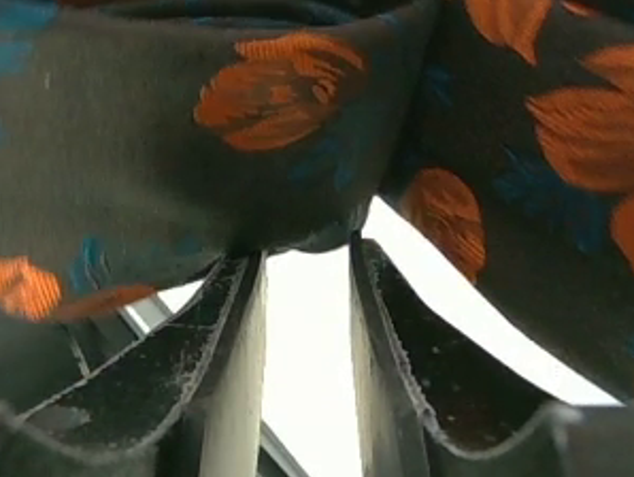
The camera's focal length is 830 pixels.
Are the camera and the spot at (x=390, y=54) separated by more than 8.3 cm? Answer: yes
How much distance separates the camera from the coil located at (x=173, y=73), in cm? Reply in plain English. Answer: From the viewpoint of this photo, the coil located at (x=173, y=73) is 10.3 cm away.
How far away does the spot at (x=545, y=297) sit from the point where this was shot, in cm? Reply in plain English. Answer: The z-distance from the camera to the spot at (x=545, y=297) is 12.5 cm.
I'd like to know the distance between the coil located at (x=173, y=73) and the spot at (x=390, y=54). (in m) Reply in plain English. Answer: The straight-line distance between the coil located at (x=173, y=73) and the spot at (x=390, y=54) is 0.030 m.
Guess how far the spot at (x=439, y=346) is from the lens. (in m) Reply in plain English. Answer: From the lens, the spot at (x=439, y=346) is about 0.095 m away.
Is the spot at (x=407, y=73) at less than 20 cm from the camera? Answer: yes
